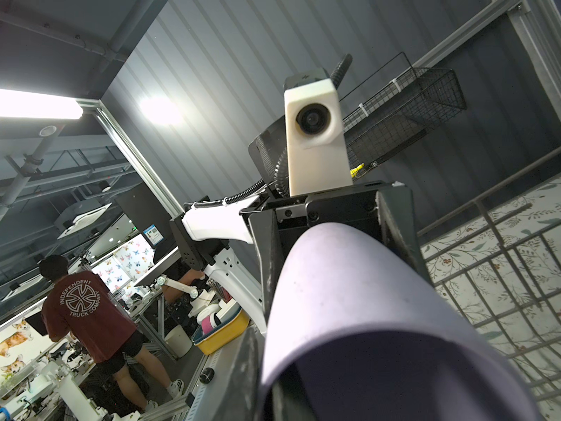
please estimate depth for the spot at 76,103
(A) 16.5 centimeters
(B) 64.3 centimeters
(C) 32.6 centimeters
(B) 64.3 centimeters

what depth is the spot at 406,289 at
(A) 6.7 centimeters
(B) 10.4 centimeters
(A) 6.7 centimeters

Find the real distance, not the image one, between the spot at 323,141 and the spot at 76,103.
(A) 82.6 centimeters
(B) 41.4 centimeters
(A) 82.6 centimeters

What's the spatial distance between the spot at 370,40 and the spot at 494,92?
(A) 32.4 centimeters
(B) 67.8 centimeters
(A) 32.4 centimeters

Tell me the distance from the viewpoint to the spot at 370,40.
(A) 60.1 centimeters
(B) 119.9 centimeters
(A) 60.1 centimeters

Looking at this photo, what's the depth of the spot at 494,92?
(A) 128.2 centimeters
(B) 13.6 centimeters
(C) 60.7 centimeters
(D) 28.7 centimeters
(C) 60.7 centimeters

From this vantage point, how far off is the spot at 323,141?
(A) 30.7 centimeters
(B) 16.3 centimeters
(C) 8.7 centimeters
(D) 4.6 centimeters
(B) 16.3 centimeters

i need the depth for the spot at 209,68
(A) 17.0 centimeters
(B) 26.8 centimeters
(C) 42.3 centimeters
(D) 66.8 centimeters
(D) 66.8 centimeters

